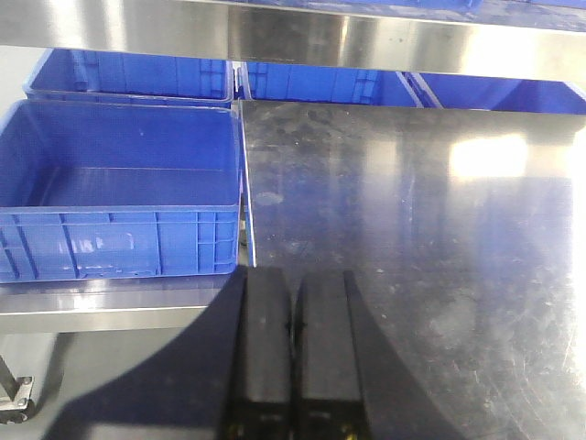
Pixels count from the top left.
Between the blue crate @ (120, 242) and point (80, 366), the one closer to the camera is the blue crate @ (120, 242).
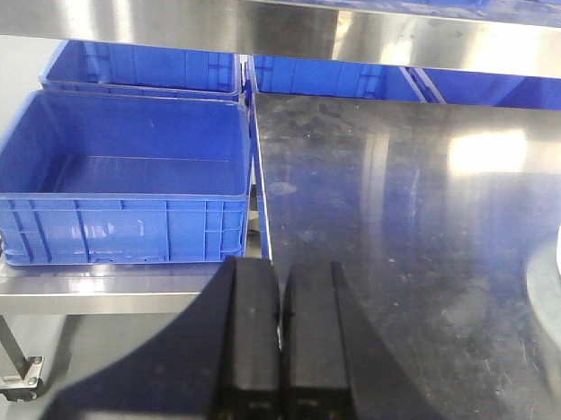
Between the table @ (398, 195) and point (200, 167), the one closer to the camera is the table @ (398, 195).
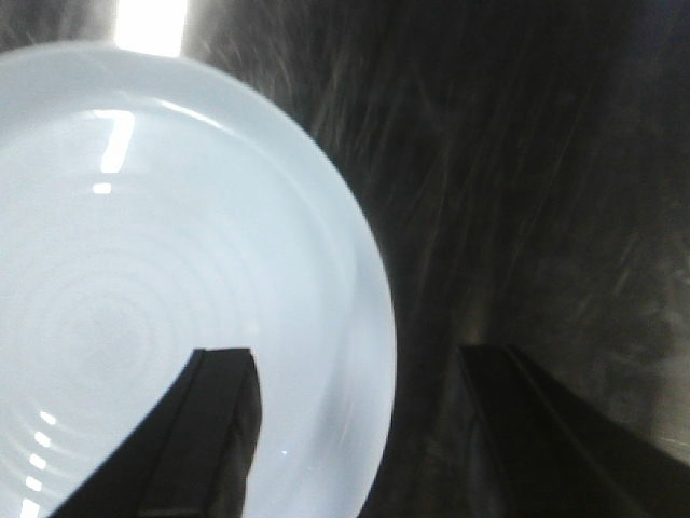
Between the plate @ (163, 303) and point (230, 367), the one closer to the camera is point (230, 367).
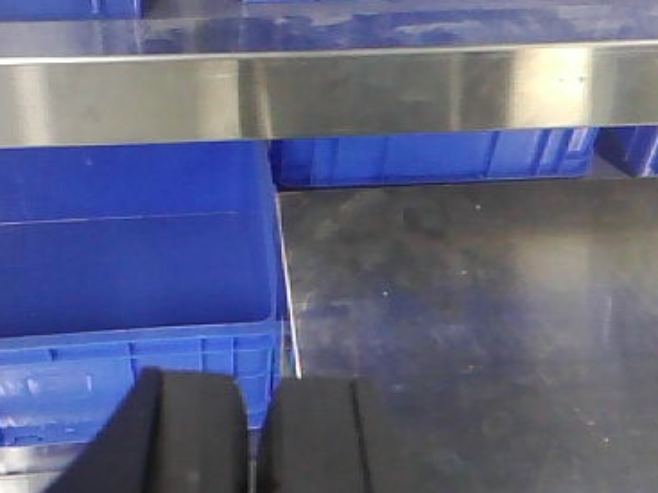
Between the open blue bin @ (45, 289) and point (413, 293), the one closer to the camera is point (413, 293).
